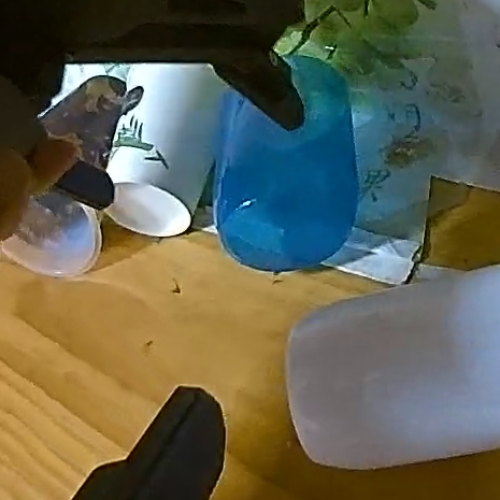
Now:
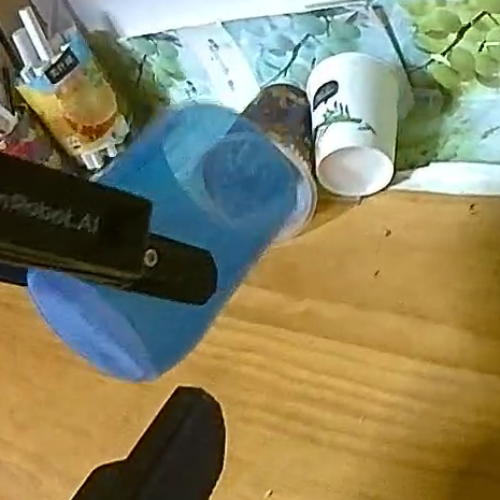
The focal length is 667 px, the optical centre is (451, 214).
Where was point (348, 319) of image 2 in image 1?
[107, 401]
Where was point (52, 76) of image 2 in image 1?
out of view
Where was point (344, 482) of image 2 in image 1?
out of view
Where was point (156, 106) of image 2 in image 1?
hidden
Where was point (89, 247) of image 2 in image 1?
moved
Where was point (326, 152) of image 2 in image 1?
[110, 179]
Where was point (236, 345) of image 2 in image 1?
out of view
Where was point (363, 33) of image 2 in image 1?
hidden
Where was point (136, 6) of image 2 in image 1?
out of view
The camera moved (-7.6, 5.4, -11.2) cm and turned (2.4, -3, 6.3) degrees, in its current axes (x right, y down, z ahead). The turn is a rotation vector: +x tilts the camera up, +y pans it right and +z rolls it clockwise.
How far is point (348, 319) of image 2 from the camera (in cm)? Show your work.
In image 1: (107, 401)
Lens distortion: too large to triangulate
Depth ≈ 39.4 cm
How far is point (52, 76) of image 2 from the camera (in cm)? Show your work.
In image 1: out of view, so can't triangulate
Depth ≈ 53.6 cm
